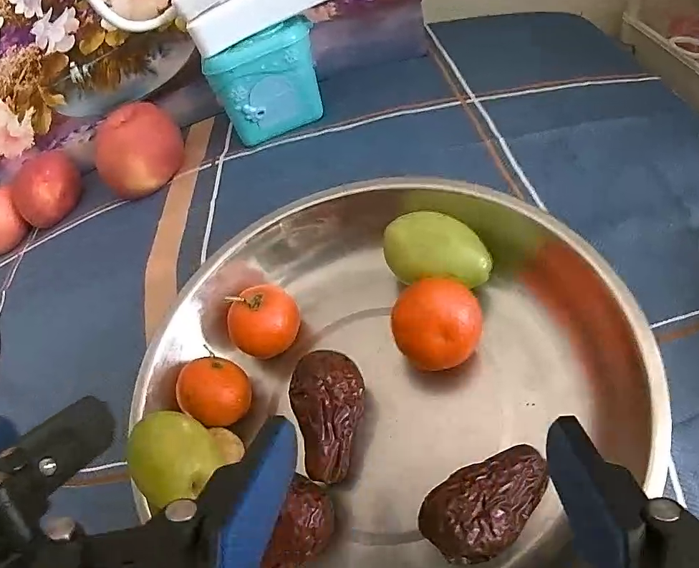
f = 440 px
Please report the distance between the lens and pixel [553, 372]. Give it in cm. 17.5
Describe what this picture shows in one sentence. A gripper reaches over a round metal tray holding small orange citrus fruits, green oval fruits and wrinkled dark red dried fruits, on a blue striped cloth with pinkish-red fruits and a teal container behind it.
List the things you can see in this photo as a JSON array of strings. ["round metal tray", "small orange citrus fruits", "green oval fruits", "wrinkled dark red dried fruits", "pinkish-red round fruits", "teal container", "blue cloth with white and orange stripes", "floral picture or print", "gripper jaws"]
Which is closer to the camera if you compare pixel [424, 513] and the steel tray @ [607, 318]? pixel [424, 513]
